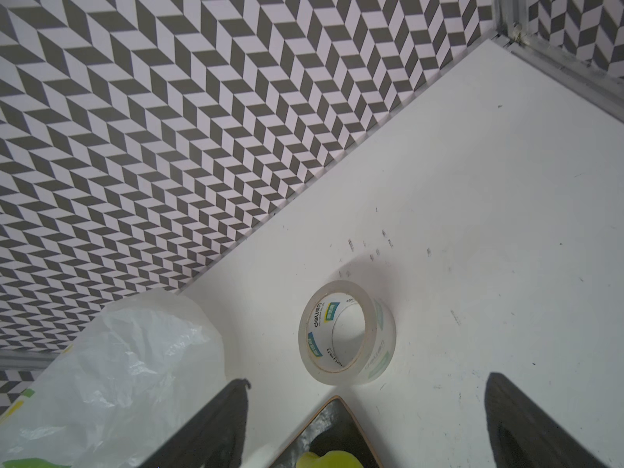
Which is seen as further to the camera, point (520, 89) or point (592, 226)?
point (520, 89)

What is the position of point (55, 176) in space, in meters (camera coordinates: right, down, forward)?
(-0.358, -0.075, 0.433)

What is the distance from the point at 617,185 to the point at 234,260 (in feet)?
1.74

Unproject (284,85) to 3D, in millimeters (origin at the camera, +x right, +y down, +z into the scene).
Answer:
(-36, -204, 400)

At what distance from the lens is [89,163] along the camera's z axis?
0.43m

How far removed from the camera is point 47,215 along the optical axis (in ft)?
1.55

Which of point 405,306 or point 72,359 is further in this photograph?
point 72,359

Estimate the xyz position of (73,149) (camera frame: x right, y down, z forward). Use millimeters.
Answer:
(-319, -106, 412)

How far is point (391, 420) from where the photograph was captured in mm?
243

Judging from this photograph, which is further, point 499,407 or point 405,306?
point 405,306

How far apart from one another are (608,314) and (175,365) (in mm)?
444

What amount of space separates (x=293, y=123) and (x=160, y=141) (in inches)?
7.75

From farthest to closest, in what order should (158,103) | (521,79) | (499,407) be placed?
(158,103)
(521,79)
(499,407)

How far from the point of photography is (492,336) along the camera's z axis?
0.22 meters

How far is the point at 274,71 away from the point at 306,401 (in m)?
0.41

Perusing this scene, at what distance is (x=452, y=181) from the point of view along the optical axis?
30.5 cm

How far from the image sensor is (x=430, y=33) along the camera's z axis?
1.245ft

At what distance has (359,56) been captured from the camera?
15.33 inches

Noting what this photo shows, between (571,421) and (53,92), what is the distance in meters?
0.60

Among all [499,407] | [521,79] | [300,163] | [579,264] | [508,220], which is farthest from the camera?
[300,163]

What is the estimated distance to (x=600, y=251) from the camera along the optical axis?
0.628ft

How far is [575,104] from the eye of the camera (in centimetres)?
25.4

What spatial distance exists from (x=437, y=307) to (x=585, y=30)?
0.38 metres
